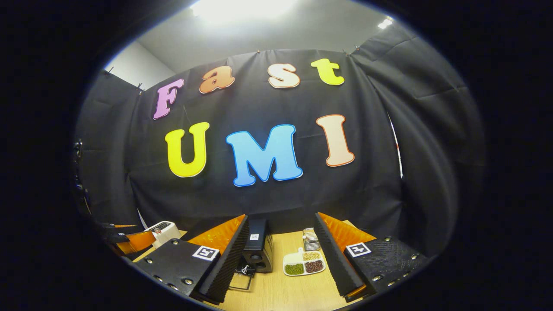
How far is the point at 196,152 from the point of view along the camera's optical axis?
642mm

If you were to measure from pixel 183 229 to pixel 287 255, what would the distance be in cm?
66.0

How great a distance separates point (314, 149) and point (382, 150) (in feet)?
1.414

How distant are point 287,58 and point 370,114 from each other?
67.6cm

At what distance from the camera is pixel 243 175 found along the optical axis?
0.654 m

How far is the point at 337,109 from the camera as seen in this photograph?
679mm

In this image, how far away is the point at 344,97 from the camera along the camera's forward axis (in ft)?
2.241

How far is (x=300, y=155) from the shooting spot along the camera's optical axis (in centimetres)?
67.0

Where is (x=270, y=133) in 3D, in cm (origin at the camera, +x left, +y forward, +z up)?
(3.5, 66.3, 13.9)

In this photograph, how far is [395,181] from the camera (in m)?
0.616

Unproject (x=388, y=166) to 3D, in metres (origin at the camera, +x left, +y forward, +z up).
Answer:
(-0.662, 0.630, -0.049)

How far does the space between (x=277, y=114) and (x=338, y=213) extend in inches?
28.00

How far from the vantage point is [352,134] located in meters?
0.678

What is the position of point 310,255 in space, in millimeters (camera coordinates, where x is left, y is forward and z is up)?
(-137, 432, -463)

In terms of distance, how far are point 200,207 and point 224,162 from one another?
0.331m

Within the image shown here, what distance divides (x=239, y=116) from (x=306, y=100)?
36.4 centimetres

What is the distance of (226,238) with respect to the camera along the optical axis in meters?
0.094

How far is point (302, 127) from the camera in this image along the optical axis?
26.50 inches
